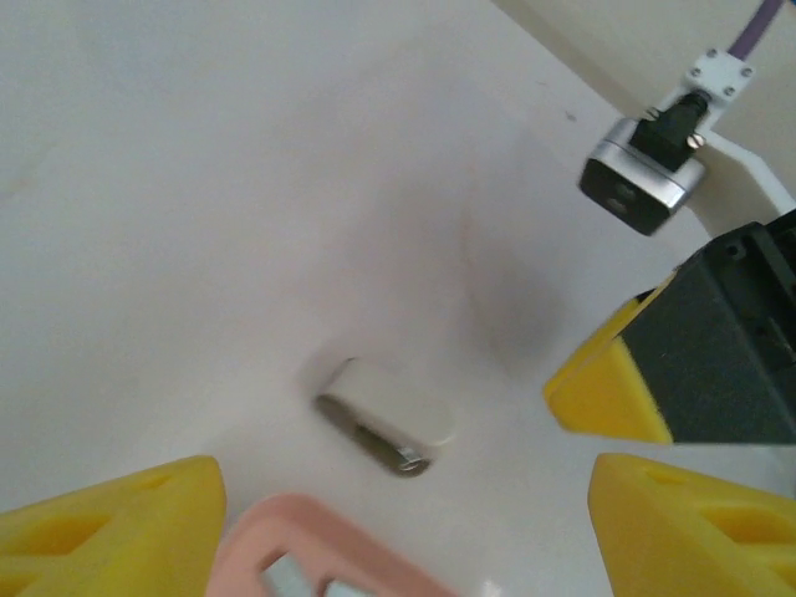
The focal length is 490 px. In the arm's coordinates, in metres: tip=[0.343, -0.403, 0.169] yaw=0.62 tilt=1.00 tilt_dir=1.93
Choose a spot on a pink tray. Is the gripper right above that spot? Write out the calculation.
Pink tray: at (294, 525)
Going straight down, the gripper lands at: (284, 528)
Error right in the picture ~ 0.004 m
Error up in the picture ~ 0.001 m
Picture right, in the arm's axes = (cos(yaw), sin(yaw)) = (cos(0.62), sin(0.62)) = (0.814, 0.581)
Picture up, in the arm's axes = (-sin(yaw), cos(yaw)) = (-0.581, 0.814)
Move = error right * picture right + error up * picture up = 0.004 * (0.814, 0.581) + 0.001 * (-0.581, 0.814) = (0.003, 0.003) m
Goal = tip + move = (0.343, -0.403) + (0.003, 0.003) = (0.346, -0.400) m
Length of the move = sqrt(0.003**2 + 0.003**2) = 0.004 m
Lined up (within 0.02 m)? 0.004 < 0.02, so yes
